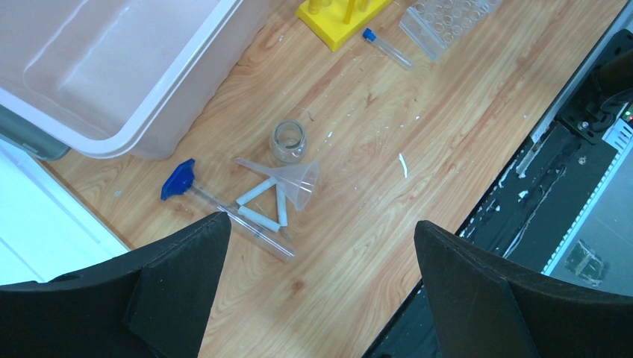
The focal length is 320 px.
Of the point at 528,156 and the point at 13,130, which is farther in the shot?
the point at 528,156

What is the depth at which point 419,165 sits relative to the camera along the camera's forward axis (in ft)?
1.431

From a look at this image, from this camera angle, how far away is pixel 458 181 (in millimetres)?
438

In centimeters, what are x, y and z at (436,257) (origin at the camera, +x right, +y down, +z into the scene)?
(4.2, 2.8, 11.9)

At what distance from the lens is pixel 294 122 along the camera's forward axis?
1.126 ft

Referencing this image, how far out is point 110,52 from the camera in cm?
41.0

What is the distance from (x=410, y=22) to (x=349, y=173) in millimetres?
243

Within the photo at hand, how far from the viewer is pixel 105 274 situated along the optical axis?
0.075 meters

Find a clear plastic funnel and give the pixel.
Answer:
(295, 183)

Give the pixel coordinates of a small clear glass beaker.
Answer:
(289, 140)

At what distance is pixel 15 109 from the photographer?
0.826 feet

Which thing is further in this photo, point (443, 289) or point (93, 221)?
point (93, 221)

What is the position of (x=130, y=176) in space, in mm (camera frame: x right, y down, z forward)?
(-236, -7, 393)

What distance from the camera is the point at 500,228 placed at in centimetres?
43.3

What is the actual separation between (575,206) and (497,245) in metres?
0.133

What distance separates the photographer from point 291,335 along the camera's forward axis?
0.386 m

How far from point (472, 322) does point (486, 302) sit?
11mm

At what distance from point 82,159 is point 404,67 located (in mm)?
437

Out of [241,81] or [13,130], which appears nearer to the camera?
[13,130]
